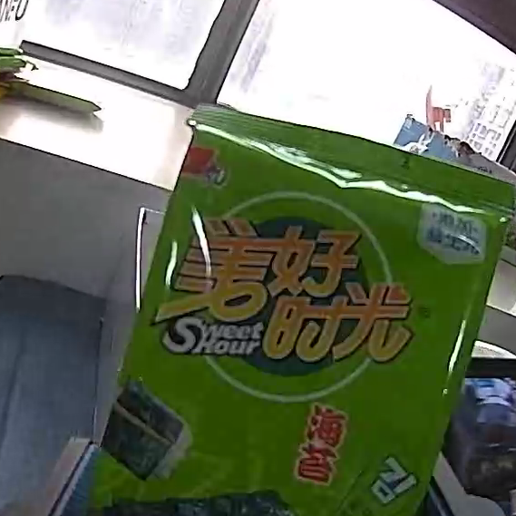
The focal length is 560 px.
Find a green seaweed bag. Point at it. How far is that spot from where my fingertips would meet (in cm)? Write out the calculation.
Where the fingertips would meet: at (251, 448), depth ≈ 13.1 cm
Green seaweed bag: at (279, 426), depth ≈ 10.9 cm
Forward = object depth - fingertip depth = 10.9 - 13.1 = -2.2 cm
Right of the fingertips ≈ 0.6 cm
Down from the fingertips ≈ -1.0 cm
Distance = √(forward² + right² + down²) = √((-2.2)² + 0.6² + (-1.0)²) = 2.5 cm
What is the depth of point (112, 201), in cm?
51.8
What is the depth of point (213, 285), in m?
0.12
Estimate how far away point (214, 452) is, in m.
0.11
